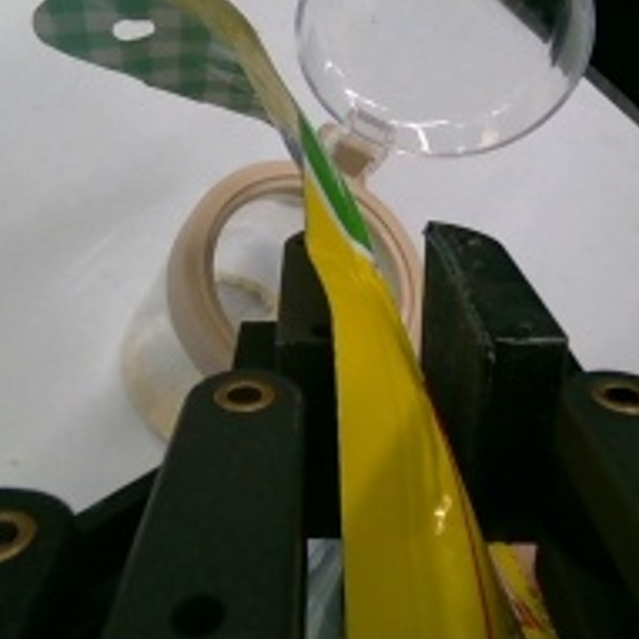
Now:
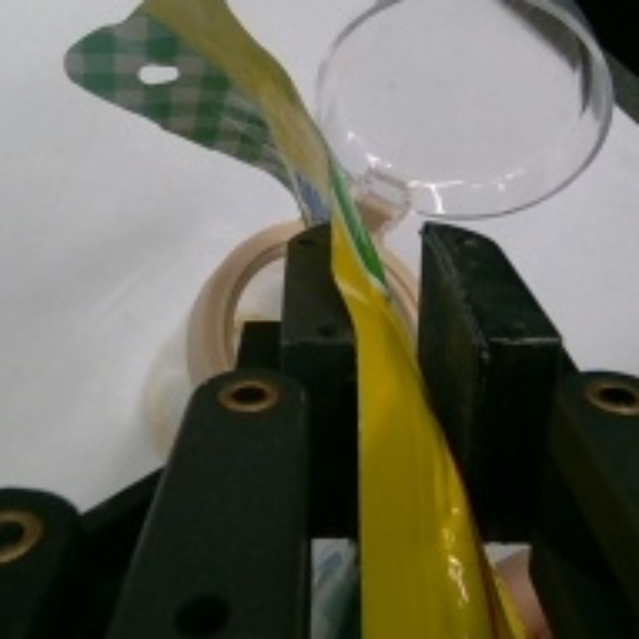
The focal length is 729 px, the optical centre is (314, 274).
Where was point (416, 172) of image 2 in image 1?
[399, 111]
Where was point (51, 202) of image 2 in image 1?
[29, 158]
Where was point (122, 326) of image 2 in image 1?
[100, 282]
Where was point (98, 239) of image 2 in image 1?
[76, 196]
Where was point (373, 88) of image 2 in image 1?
[354, 20]
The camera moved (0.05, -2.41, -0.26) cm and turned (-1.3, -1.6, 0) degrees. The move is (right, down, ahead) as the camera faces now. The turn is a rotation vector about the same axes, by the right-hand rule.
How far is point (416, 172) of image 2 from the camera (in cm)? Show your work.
In image 1: (399, 111)
Lens distortion: small
With the camera's turn undone = (399, 111) rotated by (1.3, 1.6, 0) degrees = (420, 93)
Disparity in y = 93 - 172 = -79 px
Pixels from centre = 93 - 274 = -181 px
Depth = (focal length * move down - pixels from centre * move ahead) / disparity = (729 * (-2.41) - (-181) * (-0.26)) / (-79) = (-1756.89 - 47.06) / (-79) = -1803.95 / (-79) = 22.8 cm
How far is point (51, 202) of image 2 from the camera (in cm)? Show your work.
In image 1: (29, 158)
Lens distortion: small
With the camera's turn undone = (29, 158) rotated by (1.3, 1.6, 0) degrees = (51, 142)
Disparity in y = 142 - 202 = -60 px
Pixels from centre = 142 - 274 = -132 px
Depth = (focal length * move down - pixels from centre * move ahead) / disparity = (729 * (-2.41) - (-132) * (-0.26)) / (-60) = (-1756.89 - 34.32) / (-60) = -1791.21 / (-60) = 29.9 cm
